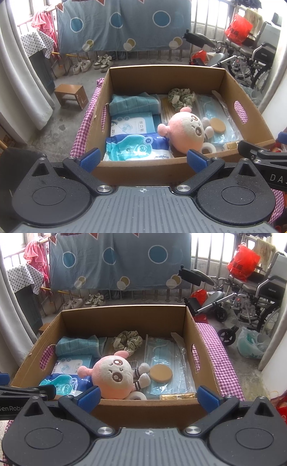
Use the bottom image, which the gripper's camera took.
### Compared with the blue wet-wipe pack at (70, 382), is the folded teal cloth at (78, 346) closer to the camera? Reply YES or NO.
NO.

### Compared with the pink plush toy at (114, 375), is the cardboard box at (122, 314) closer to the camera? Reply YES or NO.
NO.

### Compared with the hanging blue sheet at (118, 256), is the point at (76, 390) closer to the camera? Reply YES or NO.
YES.

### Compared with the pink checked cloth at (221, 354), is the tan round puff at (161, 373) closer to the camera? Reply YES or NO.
YES.

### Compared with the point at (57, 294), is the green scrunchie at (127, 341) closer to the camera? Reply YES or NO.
YES.

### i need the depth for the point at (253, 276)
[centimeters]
~96.6 centimeters.

